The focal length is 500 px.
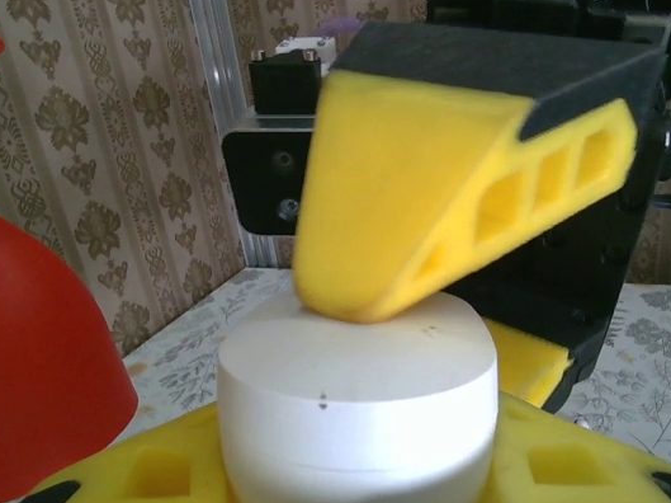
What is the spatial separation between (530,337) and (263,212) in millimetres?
97

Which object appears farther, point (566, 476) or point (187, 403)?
point (187, 403)

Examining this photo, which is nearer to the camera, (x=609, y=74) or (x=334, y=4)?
(x=609, y=74)

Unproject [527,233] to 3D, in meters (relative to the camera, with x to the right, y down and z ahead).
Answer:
(0.030, -0.003, 0.076)

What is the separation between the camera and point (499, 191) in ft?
0.23

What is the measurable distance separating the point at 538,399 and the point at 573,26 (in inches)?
3.37

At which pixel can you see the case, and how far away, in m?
(357, 431), 0.054 m

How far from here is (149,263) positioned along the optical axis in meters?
0.69

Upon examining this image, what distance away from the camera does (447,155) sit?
0.06 m

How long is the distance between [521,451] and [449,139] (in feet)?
0.14

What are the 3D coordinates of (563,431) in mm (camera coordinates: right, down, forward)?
(33, 26, 70)

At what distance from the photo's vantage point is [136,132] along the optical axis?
66.4 centimetres

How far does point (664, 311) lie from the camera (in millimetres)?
546

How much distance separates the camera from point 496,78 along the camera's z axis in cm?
7.0

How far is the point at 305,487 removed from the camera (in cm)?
5.5

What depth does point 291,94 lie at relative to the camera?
0.521ft

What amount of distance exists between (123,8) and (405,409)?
2.386ft

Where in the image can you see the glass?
(8, 355)

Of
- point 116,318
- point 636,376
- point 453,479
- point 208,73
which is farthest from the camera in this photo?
point 208,73
